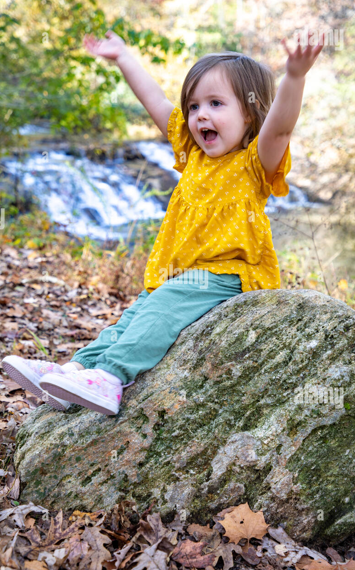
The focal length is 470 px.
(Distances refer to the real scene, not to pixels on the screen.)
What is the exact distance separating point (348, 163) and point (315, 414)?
31.5 feet

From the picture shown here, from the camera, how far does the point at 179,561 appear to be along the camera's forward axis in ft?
6.46

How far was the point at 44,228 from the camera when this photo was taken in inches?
284

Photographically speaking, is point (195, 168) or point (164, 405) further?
point (195, 168)

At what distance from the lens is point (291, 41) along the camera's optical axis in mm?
13137

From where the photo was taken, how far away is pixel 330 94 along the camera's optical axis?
11073 mm

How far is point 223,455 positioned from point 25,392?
6.02 feet

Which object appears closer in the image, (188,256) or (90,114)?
(188,256)

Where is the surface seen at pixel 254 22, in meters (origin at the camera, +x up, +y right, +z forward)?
(7.93, 2.34, 14.30)

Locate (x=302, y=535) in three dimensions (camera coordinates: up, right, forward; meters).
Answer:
(-1.17, 0.58, 2.14)

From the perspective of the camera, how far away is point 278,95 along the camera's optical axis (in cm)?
213

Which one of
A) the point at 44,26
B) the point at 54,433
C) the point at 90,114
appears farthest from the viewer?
the point at 44,26

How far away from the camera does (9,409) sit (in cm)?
309

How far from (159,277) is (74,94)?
7036 mm

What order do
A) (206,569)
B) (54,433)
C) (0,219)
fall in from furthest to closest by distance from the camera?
1. (0,219)
2. (54,433)
3. (206,569)

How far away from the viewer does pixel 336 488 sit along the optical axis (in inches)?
83.6

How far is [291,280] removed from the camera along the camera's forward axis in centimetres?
506

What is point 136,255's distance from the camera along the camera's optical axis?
601 centimetres

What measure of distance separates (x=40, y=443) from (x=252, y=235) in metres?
1.57

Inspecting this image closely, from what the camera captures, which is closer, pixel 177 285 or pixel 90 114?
pixel 177 285

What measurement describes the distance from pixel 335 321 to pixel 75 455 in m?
1.42

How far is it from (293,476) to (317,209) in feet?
31.4

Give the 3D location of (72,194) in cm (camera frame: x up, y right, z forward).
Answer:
(184, -213, 954)
